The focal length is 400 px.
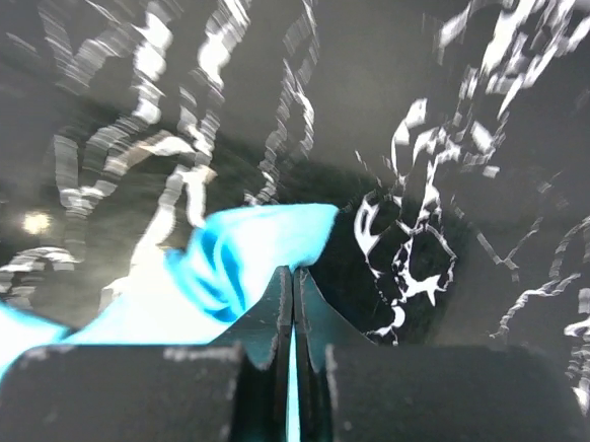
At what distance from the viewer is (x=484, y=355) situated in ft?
0.11

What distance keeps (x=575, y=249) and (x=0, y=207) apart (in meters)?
0.29

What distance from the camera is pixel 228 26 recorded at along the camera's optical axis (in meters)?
0.20

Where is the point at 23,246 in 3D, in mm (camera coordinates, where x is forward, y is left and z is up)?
(207, 142, -14)

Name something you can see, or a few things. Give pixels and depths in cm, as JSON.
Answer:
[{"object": "cloth", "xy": [242, 256], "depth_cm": 18.7}]

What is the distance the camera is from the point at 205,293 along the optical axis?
0.19 m

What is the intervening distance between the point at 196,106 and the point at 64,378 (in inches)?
7.23

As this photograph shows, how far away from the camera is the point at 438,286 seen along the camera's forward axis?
0.19m

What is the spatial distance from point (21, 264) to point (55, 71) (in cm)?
10.2

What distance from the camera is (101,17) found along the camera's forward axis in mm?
205

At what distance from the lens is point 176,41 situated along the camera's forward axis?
0.20 meters

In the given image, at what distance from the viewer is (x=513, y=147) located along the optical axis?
0.606 feet

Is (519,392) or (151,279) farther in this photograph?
(151,279)

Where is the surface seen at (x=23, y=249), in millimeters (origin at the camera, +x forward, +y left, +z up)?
(207, 142, -15)

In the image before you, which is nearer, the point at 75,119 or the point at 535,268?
the point at 535,268

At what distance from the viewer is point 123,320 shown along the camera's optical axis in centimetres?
19.8

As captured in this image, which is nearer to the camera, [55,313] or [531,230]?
[531,230]

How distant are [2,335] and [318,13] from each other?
0.760 feet
